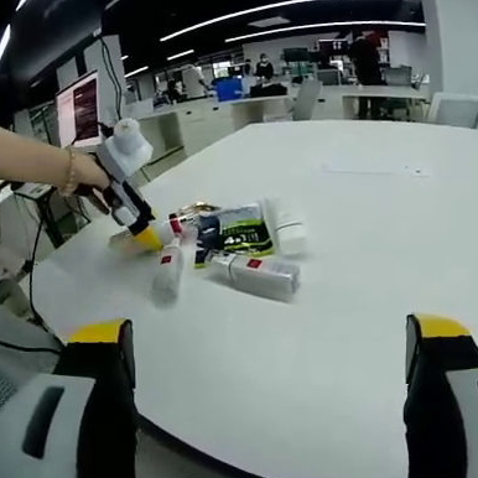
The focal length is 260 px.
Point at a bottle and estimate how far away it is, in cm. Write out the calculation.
Location: (270, 279)
Opposite edges: (250, 293), (257, 257)
Apparent span = √((257 − 250)² + (293 − 257)²) = 37 px
Real span ≈ 4.5 cm
Distance from the camera = focal length × real span / apparent span = 260 × 4.5 / 37 = 31.6 cm
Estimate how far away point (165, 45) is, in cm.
476.9
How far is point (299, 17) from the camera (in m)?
4.835
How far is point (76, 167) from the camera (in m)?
0.282
